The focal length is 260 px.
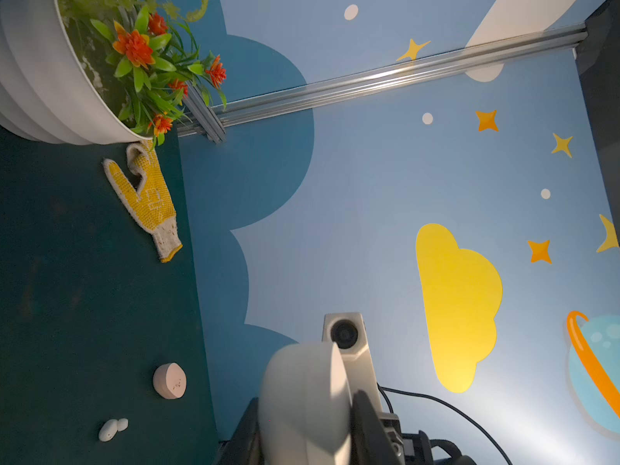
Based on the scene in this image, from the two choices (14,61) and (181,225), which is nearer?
(14,61)

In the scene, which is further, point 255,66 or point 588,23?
point 588,23

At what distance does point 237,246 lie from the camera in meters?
0.62

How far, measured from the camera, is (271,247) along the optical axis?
2.017ft

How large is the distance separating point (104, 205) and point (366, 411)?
410 millimetres

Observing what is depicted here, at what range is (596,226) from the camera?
59.8cm

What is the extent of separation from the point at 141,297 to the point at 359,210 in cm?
45.8

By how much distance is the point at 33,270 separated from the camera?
9.51 inches

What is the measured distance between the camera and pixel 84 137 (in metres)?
0.25

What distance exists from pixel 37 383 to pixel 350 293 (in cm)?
50.9

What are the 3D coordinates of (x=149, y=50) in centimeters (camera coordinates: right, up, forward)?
(-14.2, 14.8, 24.1)

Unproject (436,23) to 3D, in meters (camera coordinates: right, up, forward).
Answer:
(0.241, 0.369, 0.548)

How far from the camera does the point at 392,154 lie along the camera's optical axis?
62.9 centimetres

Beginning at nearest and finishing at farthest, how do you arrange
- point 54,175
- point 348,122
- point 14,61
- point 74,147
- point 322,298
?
1. point 14,61
2. point 54,175
3. point 74,147
4. point 322,298
5. point 348,122

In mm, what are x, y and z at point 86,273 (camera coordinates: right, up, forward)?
(-264, -45, 298)

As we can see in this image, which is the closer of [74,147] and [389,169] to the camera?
[74,147]

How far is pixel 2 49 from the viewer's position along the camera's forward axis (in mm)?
205

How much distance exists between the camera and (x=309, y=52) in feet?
1.80

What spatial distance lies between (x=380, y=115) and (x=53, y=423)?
71.6cm

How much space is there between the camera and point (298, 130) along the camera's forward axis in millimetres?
645

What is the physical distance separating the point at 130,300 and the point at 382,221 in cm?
50.6

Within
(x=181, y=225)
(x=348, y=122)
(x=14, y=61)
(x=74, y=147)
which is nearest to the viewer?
(x=14, y=61)

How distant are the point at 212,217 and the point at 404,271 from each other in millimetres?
468
